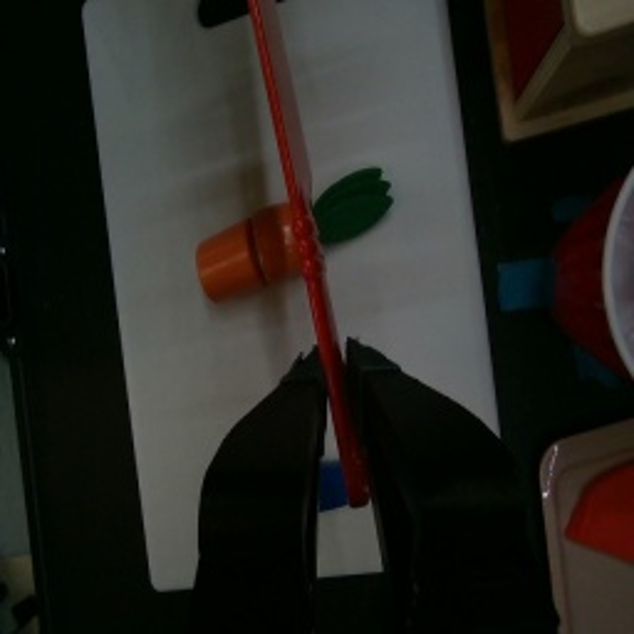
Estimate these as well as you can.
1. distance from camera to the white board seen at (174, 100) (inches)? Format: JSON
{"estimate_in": 11.3}
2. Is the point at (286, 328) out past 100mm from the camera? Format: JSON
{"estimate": true}
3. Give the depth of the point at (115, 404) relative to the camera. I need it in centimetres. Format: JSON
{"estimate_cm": 29.9}
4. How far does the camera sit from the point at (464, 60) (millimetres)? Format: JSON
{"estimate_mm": 255}
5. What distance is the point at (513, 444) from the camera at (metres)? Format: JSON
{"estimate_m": 0.250}
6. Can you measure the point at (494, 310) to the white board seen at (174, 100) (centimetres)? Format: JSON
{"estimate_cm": 25.3}
